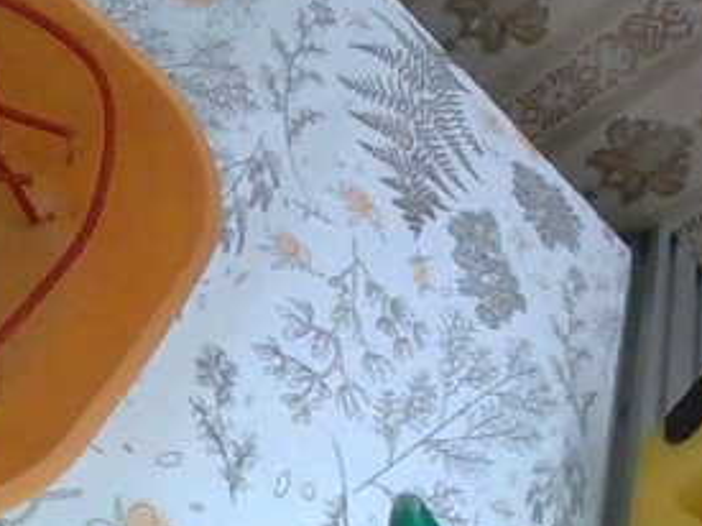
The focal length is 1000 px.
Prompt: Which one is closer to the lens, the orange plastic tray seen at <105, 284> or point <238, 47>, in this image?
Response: the orange plastic tray seen at <105, 284>

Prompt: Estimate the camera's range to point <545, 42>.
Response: 61.3 centimetres

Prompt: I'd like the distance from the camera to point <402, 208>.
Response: 46.9 centimetres

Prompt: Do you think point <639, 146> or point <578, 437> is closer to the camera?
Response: point <578, 437>

